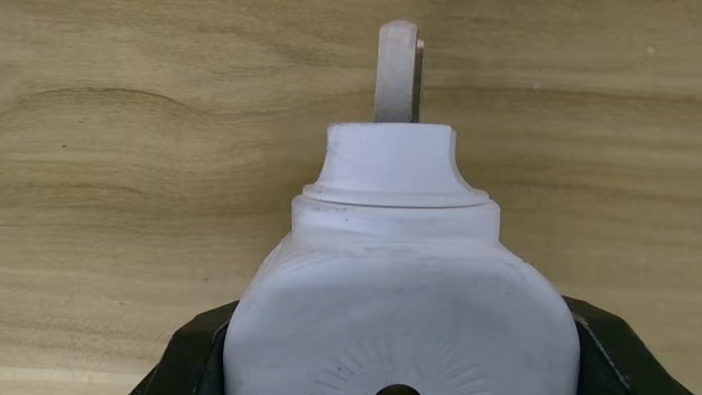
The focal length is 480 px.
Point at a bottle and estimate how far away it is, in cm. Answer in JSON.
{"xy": [400, 356], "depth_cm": 7.4}
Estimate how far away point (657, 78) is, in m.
0.110
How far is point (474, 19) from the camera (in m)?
0.107
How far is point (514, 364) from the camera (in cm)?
7.3
